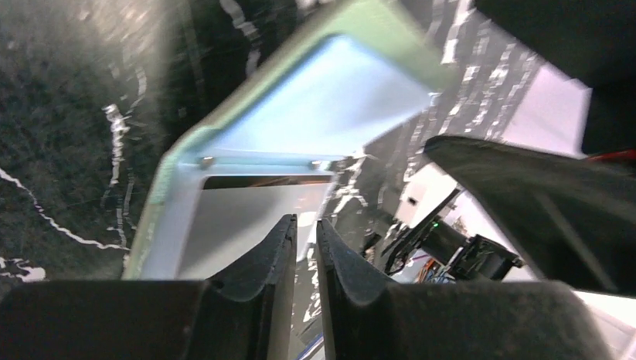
| the point at column 39, row 225 range from camera | 9 centimetres |
| Euclidean distance the point at column 39, row 225 to the point at column 129, row 111 | 4 centimetres |
| depth at the point at column 617, row 231 | 11 centimetres |
| the point at column 302, row 22–the point at column 617, row 231 distance | 13 centimetres |
| the point at column 603, row 28 camera depth | 14 centimetres |
| sensor-to-point at column 302, row 22 distance | 13 centimetres |
| the point at column 129, row 111 camera distance | 10 centimetres |
